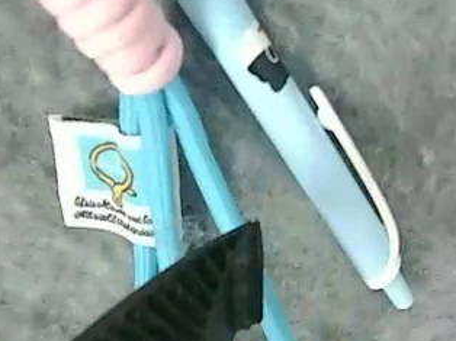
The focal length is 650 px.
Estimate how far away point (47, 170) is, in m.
0.151
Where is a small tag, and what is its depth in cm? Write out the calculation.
Pixel: (95, 158)
Opposite edges: (58, 186), (136, 176)
Size in pixels = √((136 − 58)² + (186 − 176)²) = 79 px
Real size ≈ 1.9 cm
Depth = focal length × real size ÷ size in pixels = 650 × 1.9 ÷ 79 = 15.6 cm
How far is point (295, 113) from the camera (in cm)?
13.7
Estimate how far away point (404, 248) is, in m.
0.160
